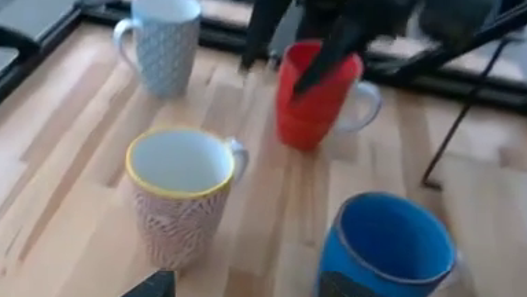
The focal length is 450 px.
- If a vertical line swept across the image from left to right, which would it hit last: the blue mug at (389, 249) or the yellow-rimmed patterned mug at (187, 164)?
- The blue mug.
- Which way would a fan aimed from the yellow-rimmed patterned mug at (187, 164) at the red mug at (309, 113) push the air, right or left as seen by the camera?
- Right.
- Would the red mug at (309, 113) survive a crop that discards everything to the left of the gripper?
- Yes.
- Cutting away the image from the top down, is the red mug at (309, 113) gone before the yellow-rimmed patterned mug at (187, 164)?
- Yes.
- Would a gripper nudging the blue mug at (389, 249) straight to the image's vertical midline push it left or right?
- Left.
